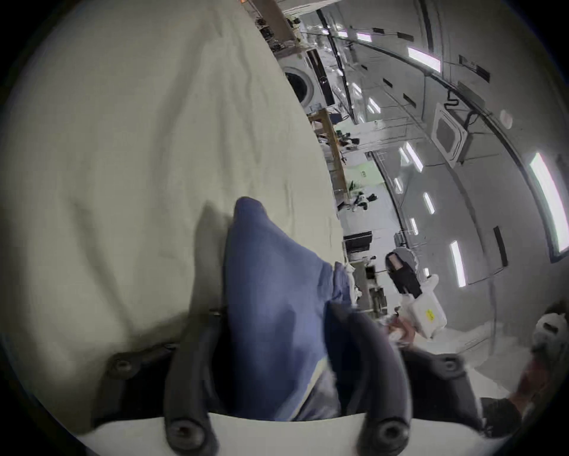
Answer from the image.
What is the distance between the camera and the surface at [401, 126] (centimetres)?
The depth is 512.9 centimetres.
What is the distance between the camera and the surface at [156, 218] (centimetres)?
The depth is 6.8 centimetres.
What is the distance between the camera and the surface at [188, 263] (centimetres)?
The depth is 8.4 centimetres.
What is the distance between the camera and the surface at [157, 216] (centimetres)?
The depth is 6.9 centimetres.
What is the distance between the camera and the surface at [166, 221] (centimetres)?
The depth is 7.4 centimetres.
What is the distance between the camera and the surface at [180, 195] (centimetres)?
The depth is 8.4 centimetres.
